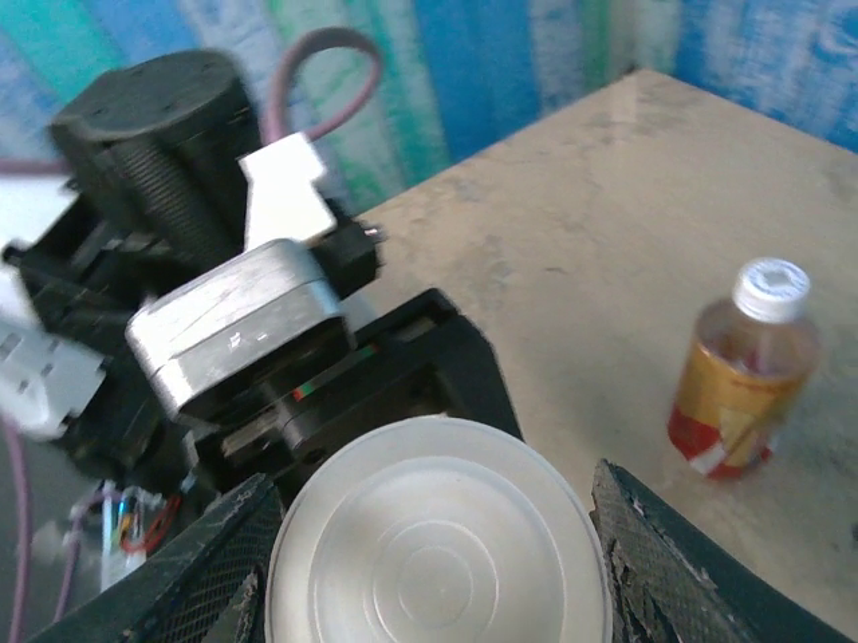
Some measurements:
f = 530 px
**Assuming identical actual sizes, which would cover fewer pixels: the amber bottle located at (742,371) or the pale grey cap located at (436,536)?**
the amber bottle

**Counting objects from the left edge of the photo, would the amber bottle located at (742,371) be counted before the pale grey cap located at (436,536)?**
no

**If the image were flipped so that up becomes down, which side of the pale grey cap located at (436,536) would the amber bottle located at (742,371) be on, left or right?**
right

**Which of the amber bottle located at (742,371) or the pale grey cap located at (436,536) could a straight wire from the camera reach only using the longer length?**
the amber bottle

